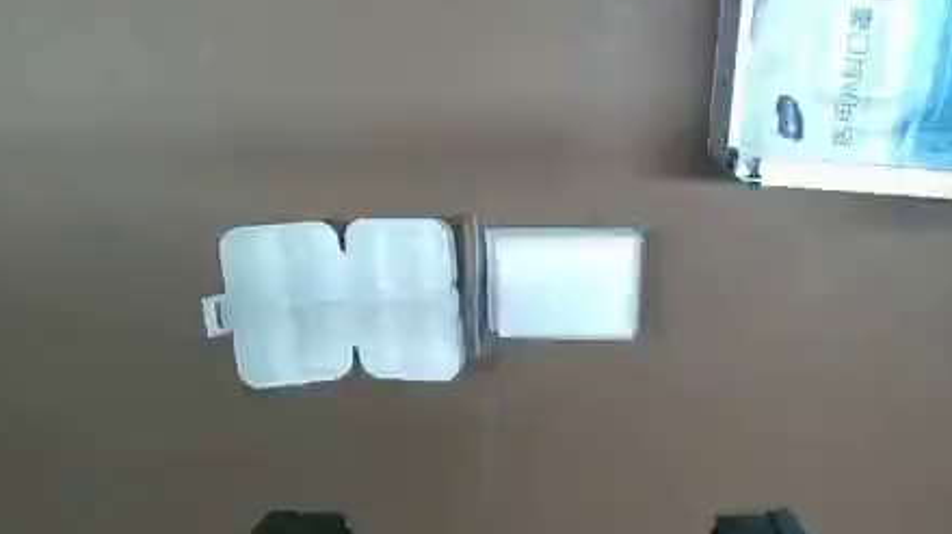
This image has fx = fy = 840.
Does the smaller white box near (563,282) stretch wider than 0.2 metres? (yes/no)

no

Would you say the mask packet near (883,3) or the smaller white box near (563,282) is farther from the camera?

the smaller white box

